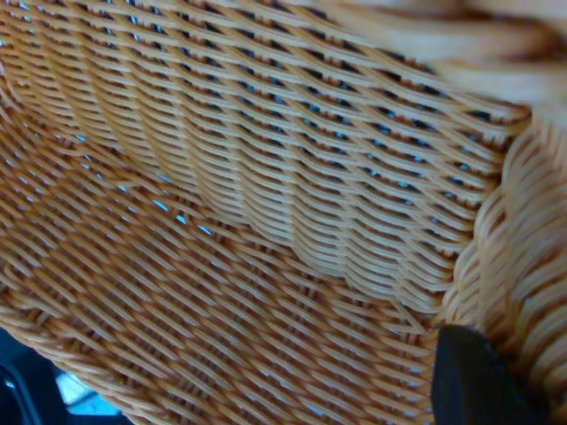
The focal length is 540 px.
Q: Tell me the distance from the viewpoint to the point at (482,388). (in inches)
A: 3.8 in.
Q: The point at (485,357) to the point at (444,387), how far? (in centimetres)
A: 1.1 cm.
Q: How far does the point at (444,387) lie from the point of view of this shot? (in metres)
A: 0.112 m.
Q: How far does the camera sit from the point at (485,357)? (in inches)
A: 4.2 in.
